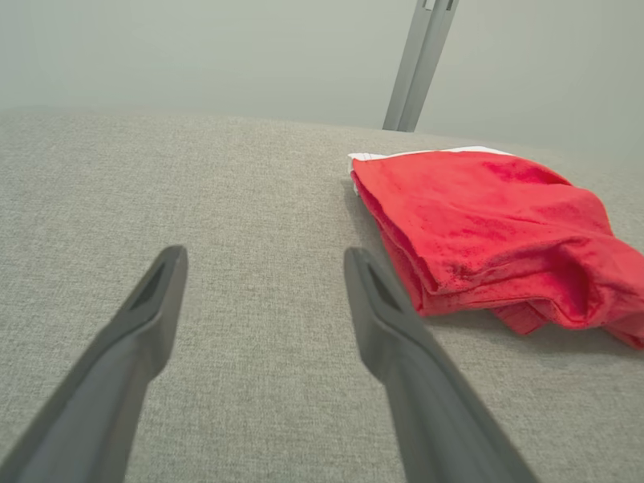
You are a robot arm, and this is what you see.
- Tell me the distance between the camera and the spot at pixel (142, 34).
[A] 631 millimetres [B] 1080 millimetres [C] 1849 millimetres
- A
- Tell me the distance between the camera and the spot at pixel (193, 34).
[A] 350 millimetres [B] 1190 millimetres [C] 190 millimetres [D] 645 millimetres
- D
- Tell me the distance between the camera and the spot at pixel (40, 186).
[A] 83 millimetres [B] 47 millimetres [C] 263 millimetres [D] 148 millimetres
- C
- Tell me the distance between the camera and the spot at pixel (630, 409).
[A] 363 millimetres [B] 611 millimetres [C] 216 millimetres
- C
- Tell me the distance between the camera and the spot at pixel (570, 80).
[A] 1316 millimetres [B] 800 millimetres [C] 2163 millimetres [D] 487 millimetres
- B
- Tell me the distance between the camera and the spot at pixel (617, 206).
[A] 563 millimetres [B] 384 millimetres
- B
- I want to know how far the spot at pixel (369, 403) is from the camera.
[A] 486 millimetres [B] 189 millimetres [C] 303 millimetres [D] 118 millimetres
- B
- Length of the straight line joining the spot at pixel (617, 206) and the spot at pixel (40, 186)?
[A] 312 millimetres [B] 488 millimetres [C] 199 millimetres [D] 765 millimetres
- B
